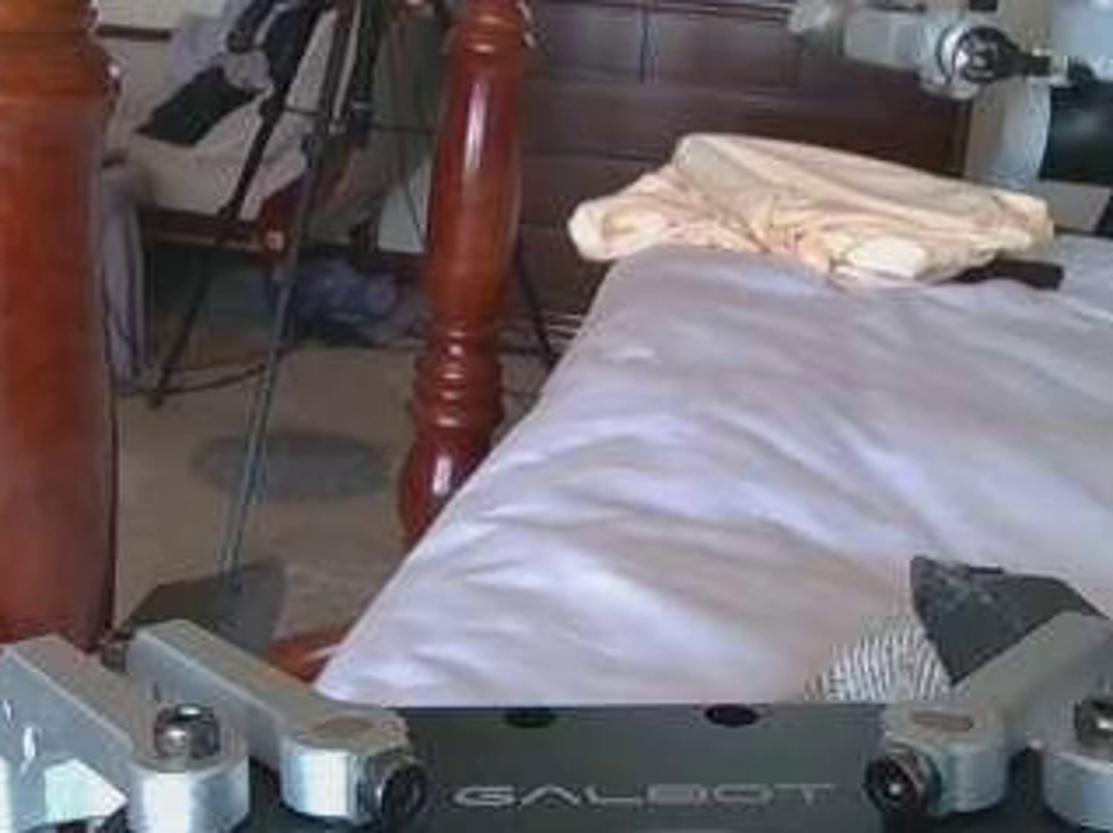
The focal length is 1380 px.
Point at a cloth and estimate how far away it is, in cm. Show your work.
Position in the image: (852, 218)
Opposite edges: (616, 193), (1051, 235)
Size in pixels = sqrt((1051 - 616)**2 + (235 - 193)**2) = 437 px
Real size ~ 46.7 cm
Depth = focal length * real size / size in pixels = 1380 * 46.7 / 437 = 147.5 cm
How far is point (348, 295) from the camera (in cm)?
347.5
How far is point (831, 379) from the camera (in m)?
0.93
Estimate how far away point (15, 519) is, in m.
0.54
